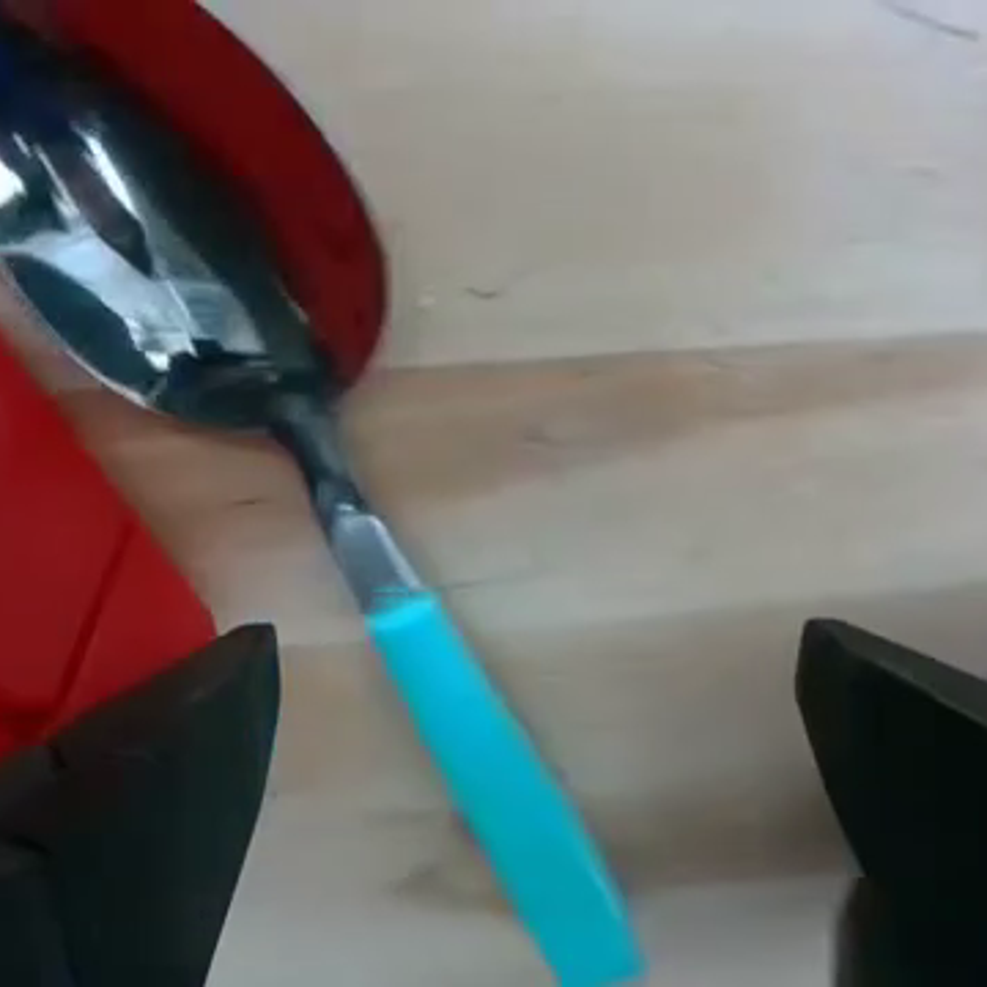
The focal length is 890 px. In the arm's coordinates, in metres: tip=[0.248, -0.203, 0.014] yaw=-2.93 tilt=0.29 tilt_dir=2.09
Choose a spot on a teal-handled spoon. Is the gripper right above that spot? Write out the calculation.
Teal-handled spoon: pixel (401, 645)
Where the gripper would land: (511, 520)
Gap right in the picture ≈ -0.017 m
Gap up in the picture ≈ -0.014 m
Picture right, in the arm's axes = (cos(yaw), sin(yaw)) = (cos(-2.93), sin(-2.93)) = (-0.978, -0.210)
Picture up, in the arm's axes = (-sin(yaw), cos(yaw)) = (0.210, -0.978)
Move = gap right · picture right + gap up · picture up = -0.017 · (-0.978, -0.210) + (-0.014) · (0.210, -0.978) = (0.014, 0.017) m
Goal = tip + move = (0.248, -0.203) + (0.014, 0.017) = (0.262, -0.186) m
Distance to move = √(0.014² + 0.017²) = 0.022 m
Lined up (within 0.02 m)? 0.022 ≥ 0.02, so no
